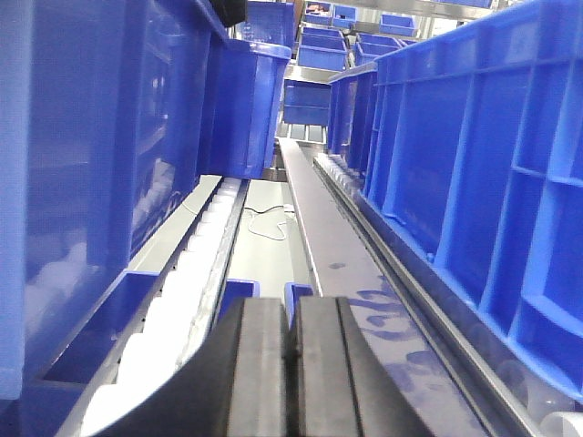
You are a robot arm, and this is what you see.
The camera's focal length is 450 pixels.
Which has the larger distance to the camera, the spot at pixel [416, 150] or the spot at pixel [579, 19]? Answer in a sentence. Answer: From the camera's viewpoint, the farther of the spot at pixel [416, 150] and the spot at pixel [579, 19] is the spot at pixel [416, 150].
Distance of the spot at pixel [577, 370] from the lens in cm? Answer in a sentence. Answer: The spot at pixel [577, 370] sits 18.5 centimeters from the camera.
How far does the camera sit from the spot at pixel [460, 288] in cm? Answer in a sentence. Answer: From the lens, the spot at pixel [460, 288] is about 26.7 centimeters away.
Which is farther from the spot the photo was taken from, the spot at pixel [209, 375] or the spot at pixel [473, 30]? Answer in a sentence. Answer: When the spot at pixel [209, 375] and the spot at pixel [473, 30] are compared by camera distance, the farther is the spot at pixel [473, 30].
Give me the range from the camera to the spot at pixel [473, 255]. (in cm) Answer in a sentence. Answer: The depth of the spot at pixel [473, 255] is 26.9 centimeters.
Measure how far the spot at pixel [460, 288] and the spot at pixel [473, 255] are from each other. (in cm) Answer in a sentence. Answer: The real-world distance between the spot at pixel [460, 288] and the spot at pixel [473, 255] is approximately 2.1 centimeters.
